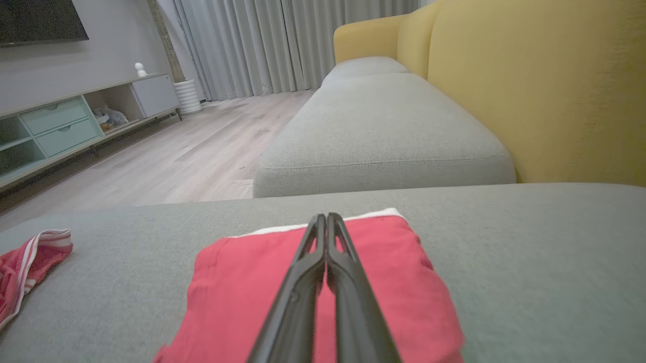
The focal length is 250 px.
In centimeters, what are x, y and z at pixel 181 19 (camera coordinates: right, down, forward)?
(-180.0, -233.3, 308.7)

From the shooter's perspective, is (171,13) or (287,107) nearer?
(287,107)

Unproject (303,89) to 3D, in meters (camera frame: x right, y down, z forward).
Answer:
(-0.274, -1.524, 3.377)

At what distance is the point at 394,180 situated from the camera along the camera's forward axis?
1.608 feet

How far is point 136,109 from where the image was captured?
2211mm

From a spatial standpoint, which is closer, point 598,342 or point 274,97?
point 598,342

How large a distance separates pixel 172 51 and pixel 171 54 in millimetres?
29

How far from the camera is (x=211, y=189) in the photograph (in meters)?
1.219

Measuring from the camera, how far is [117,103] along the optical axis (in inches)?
86.71

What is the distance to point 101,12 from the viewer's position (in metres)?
2.148

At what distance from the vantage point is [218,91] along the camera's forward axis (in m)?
3.515

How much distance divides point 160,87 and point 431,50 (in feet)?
8.044

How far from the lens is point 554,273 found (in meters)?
0.186

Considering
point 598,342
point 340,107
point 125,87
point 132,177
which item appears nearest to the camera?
point 598,342

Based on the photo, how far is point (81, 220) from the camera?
38.3 cm

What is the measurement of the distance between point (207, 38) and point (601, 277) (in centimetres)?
408.8

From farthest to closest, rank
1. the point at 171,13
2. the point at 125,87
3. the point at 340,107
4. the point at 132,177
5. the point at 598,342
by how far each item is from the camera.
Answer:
1. the point at 171,13
2. the point at 125,87
3. the point at 132,177
4. the point at 340,107
5. the point at 598,342

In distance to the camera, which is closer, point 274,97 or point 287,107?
point 287,107

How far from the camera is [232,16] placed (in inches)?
118.90

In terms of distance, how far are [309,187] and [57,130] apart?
2089 millimetres

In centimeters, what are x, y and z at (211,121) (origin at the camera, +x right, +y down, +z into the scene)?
(-112.1, -81.4, 249.5)

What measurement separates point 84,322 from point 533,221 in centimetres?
41.8

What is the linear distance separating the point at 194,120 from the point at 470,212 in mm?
2966
